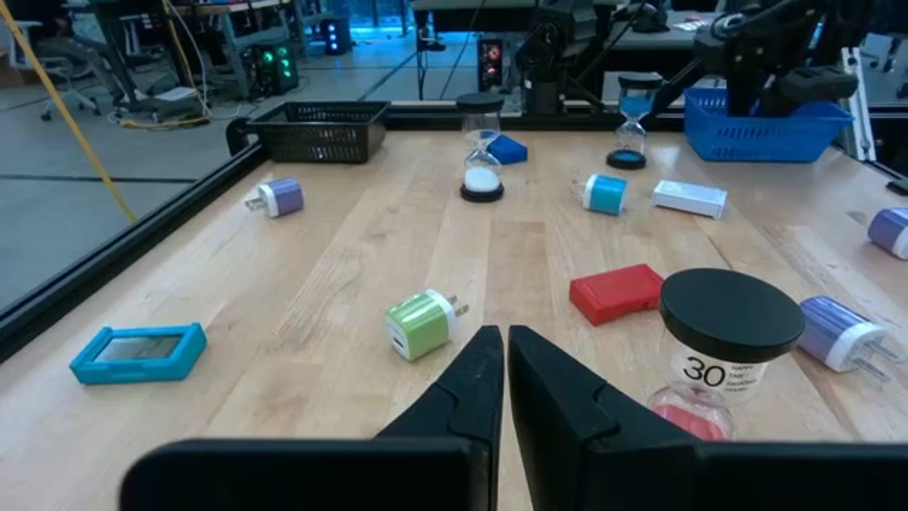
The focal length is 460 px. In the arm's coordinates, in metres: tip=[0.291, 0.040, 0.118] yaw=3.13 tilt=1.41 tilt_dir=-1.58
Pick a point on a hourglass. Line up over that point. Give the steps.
Hourglass: pixel (724, 348)
Where the gripper would land: below the picture
Error right in the picture ~ 0.076 m
Error up in the picture ~ 0.030 m
Picture right, in the arm's axes = (cos(yaw), sin(yaw)) = (cos(3.13), sin(3.13)) = (-1.000, 0.012)
Picture up, in the arm's axes = (-sin(yaw), cos(yaw)) = (-0.012, -1.000)
Move = error right * picture right + error up * picture up = 0.076 * (-1.000, 0.012) + 0.030 * (-0.012, -1.000) = (-0.076, -0.029) m
Target = tip + move = (0.291, 0.040) + (-0.076, -0.029) = (0.215, 0.011) m
Length of the move = sqrt((-0.076)**2 + (-0.029)**2) = 0.081 m
Lined up to begin with (within 0.02 m)? 0.081 >= 0.02, so no
